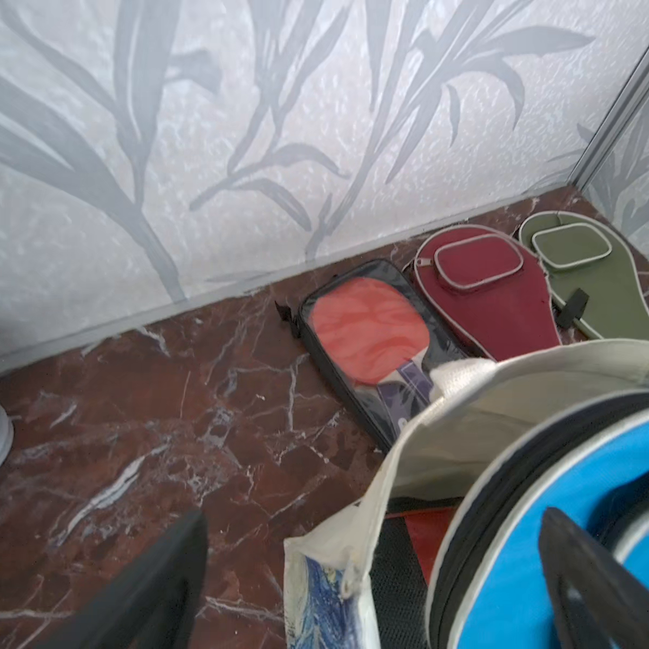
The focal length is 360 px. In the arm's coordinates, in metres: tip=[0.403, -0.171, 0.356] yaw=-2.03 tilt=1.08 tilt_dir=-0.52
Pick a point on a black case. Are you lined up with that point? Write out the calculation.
Black case: at (361, 397)
Going straight down, the gripper lands at: (358, 546)
Gap right in the image ~ 0.022 m
Gap up in the image ~ 0.173 m
Image right, in the arm's axes = (cos(yaw), sin(yaw)) = (cos(-2.03), sin(-2.03)) = (-0.443, -0.896)
Image up, in the arm's axes = (-sin(yaw), cos(yaw)) = (0.896, -0.443)
Move = gap right * image right + gap up * image up = 0.022 * (-0.443, -0.896) + 0.173 * (0.896, -0.443) = (0.145, -0.096) m
Goal = tip + move = (0.403, -0.171) + (0.145, -0.096) = (0.548, -0.267) m
Length of the move = sqrt(0.145**2 + (-0.096)**2) = 0.174 m
Lined up (within 0.02 m)? 0.174 >= 0.02, so no
